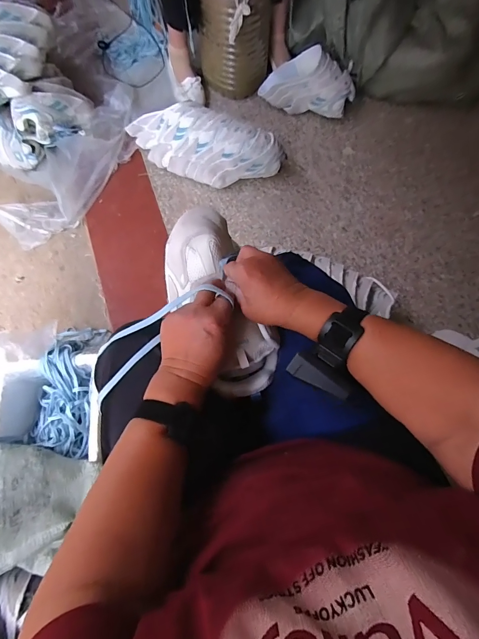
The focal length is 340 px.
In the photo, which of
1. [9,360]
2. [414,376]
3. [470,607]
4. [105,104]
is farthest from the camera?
[105,104]

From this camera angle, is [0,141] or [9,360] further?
[0,141]

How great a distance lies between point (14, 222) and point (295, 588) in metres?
1.096

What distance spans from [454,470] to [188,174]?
95.3cm

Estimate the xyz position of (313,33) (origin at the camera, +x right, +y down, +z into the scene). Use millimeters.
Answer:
(240, -921, 1084)

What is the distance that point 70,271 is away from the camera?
95.1 centimetres

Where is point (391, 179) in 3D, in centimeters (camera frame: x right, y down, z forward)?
(46.3, -42.8, 102.8)

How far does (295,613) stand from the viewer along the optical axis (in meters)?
0.188

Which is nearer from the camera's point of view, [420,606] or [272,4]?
[420,606]

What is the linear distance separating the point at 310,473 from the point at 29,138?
115.9 centimetres

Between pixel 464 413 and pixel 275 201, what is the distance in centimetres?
85.5

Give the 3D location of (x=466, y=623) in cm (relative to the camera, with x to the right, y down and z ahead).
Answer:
(10.3, 13.8, 15.3)

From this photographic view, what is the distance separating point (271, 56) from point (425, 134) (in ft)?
1.830

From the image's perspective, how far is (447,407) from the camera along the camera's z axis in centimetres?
27.6

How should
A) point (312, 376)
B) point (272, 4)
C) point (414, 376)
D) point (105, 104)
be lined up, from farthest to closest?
point (105, 104)
point (272, 4)
point (312, 376)
point (414, 376)

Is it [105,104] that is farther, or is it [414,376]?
[105,104]

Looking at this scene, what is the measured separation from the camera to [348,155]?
1.069 meters

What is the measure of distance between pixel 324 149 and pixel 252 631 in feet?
3.845

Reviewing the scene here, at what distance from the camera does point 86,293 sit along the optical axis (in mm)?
932

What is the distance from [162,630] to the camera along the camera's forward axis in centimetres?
20.6

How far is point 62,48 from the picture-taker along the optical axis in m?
1.136

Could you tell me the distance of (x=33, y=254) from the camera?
974 millimetres

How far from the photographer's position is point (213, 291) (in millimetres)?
383
